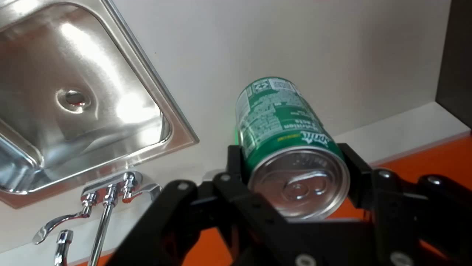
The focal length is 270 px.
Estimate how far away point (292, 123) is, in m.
0.147
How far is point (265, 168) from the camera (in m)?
0.138
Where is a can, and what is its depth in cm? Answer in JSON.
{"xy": [297, 171], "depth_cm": 14.0}
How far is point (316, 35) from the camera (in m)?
0.472
